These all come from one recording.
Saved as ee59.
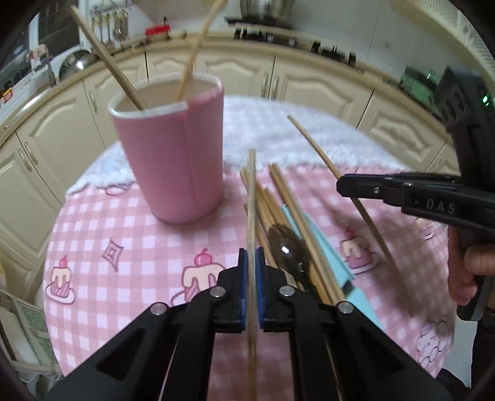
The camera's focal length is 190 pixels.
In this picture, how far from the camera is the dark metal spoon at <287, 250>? 146mm
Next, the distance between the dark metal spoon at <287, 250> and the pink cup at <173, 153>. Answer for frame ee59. 108mm
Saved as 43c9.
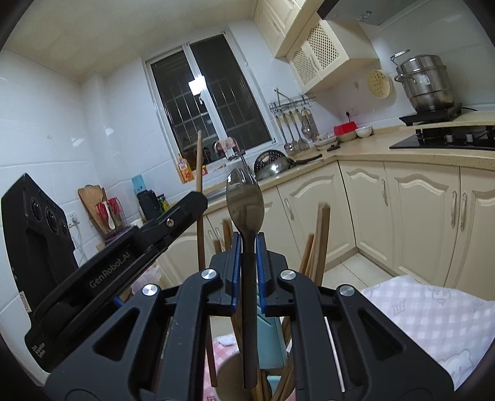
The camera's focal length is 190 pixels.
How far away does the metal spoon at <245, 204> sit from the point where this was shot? 123mm
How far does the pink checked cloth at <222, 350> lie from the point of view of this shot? 235mm
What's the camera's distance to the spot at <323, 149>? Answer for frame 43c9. 1440mm
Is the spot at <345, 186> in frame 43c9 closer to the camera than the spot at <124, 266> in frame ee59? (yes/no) no
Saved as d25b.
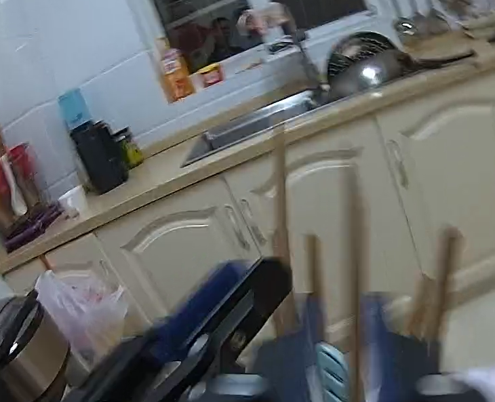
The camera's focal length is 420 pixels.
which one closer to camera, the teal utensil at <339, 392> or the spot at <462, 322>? the teal utensil at <339, 392>
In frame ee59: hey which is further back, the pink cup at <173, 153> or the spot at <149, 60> the spot at <149, 60>
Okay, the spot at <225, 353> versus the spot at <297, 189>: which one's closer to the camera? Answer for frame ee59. the spot at <225, 353>
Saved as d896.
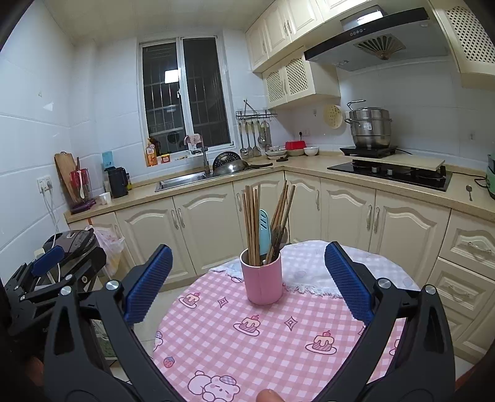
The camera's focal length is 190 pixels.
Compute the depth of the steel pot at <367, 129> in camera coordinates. 914mm
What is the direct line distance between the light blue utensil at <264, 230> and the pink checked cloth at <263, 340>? 226mm
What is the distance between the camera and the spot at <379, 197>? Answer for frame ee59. 122mm
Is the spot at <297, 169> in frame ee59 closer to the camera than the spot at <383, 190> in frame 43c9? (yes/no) yes
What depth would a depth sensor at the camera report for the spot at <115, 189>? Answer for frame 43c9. 1290mm
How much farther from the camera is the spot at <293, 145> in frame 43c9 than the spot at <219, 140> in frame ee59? 1485mm
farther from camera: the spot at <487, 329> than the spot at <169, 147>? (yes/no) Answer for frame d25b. no
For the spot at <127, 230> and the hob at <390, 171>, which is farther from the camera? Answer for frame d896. the spot at <127, 230>
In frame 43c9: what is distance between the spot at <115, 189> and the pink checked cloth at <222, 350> 1516mm
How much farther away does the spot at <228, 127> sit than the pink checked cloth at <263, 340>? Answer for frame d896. 1647mm
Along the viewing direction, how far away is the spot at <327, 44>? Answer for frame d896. 801mm
